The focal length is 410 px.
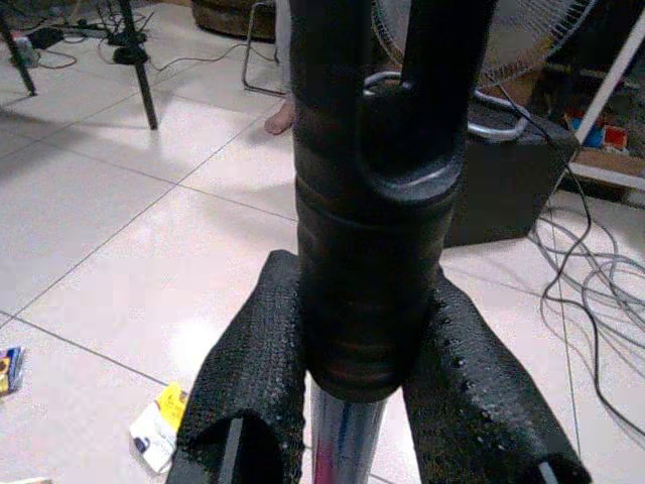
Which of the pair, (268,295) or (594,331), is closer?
(268,295)

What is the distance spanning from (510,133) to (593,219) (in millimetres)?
589

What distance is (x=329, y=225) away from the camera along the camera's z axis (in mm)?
61

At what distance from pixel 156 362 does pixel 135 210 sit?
1.601ft

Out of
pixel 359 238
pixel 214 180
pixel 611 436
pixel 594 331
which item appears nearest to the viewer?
pixel 359 238

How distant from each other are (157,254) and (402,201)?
1.010 m

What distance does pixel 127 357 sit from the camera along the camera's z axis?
77.4cm

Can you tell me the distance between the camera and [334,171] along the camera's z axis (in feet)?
0.186

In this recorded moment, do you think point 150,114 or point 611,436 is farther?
point 150,114

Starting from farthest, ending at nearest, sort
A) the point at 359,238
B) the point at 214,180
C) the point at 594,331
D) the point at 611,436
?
the point at 214,180
the point at 594,331
the point at 611,436
the point at 359,238

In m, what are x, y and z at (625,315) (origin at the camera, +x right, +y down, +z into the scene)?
(0.713, 0.188, 0.952)

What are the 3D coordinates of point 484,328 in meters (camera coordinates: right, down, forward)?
(0.028, 0.016, 0.071)

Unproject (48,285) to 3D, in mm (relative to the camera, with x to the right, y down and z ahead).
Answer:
(-598, 111, 887)

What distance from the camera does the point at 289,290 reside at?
3.08 inches

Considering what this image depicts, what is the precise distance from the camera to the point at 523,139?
3.018 ft

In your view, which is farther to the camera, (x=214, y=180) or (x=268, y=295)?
(x=214, y=180)

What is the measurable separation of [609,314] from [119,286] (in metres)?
1.125

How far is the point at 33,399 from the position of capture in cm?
70.0

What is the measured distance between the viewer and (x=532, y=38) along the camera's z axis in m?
0.791

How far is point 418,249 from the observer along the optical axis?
0.204 feet

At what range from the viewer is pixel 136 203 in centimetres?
111.8

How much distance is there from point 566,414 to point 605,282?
1.410ft
